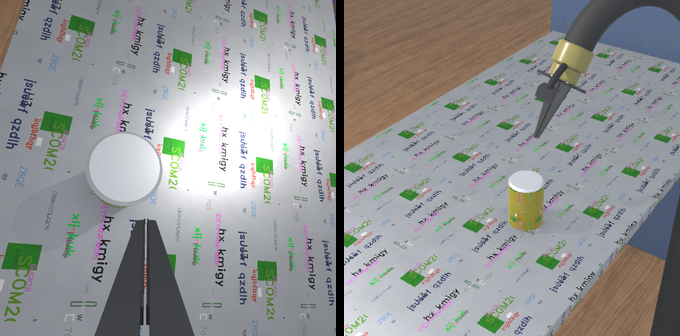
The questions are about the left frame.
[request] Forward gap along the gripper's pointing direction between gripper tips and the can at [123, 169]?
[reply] It's 8.2 cm.
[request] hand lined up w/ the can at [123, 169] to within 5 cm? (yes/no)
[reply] yes
